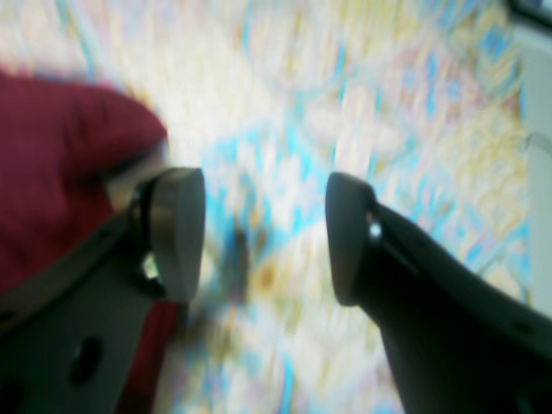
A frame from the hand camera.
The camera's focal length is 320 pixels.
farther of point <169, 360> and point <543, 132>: point <543, 132>
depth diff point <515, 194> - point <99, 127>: 0.070 meters
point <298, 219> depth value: 0.217 meters
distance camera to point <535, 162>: 0.280 meters
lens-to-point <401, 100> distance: 0.267 meters
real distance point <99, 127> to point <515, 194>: 0.317 meters
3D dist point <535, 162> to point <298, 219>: 0.221 meters
